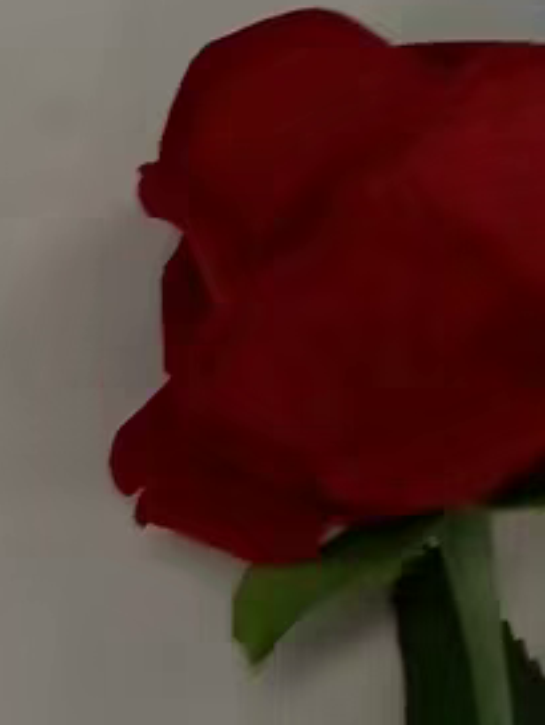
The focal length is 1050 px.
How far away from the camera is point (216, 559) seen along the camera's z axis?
0.167m

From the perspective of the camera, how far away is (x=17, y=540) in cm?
15.9

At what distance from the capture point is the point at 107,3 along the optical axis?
177 millimetres

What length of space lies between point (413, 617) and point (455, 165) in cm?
8.4

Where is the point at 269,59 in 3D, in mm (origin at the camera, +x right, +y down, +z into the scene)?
(0, -34, 119)

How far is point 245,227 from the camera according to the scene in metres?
0.121

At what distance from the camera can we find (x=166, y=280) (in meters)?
0.169

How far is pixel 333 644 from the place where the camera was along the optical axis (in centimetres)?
17.0

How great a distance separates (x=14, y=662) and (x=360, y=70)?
100mm

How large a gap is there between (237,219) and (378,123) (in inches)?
0.75

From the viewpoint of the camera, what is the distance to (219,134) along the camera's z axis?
120mm

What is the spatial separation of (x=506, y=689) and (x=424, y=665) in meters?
0.015

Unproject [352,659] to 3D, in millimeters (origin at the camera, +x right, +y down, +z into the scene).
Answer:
(13, 49, 171)

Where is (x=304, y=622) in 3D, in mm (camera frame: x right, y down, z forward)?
(5, 43, 169)

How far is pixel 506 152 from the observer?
113mm

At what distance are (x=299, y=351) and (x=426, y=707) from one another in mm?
74

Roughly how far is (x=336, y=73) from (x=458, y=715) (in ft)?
0.323

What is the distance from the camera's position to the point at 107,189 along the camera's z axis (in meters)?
0.172
